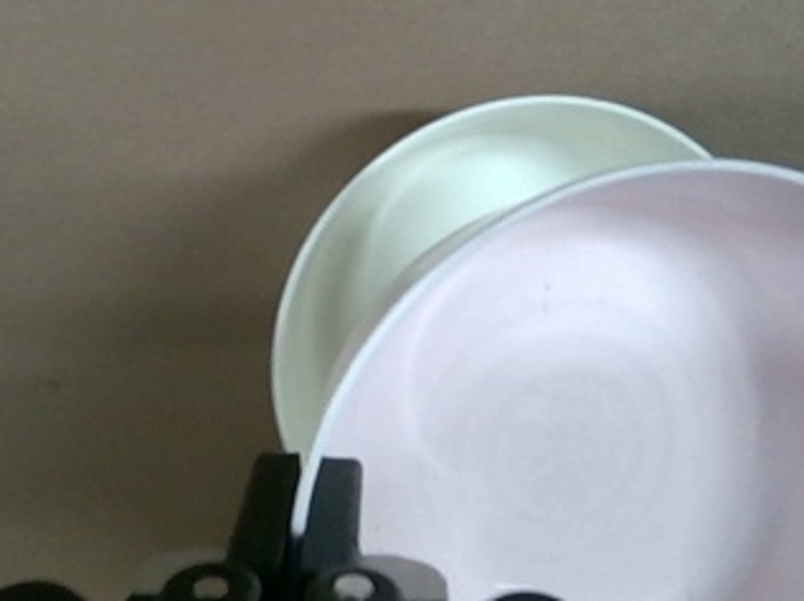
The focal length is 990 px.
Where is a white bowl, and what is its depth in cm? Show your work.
Location: (437, 211)
Edge pixels: (273, 360), (614, 104)
Size in pixels = √((614 - 273)² + (360 - 104)²) = 426 px
Physical size ≈ 10.2 cm
Distance = focal length × physical size / size in pixels = 990 × 10.2 / 426 = 23.7 cm
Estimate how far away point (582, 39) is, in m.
0.255
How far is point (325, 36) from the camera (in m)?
0.247
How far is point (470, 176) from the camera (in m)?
0.236
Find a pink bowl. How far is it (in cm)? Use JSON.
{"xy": [691, 452], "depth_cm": 17.5}
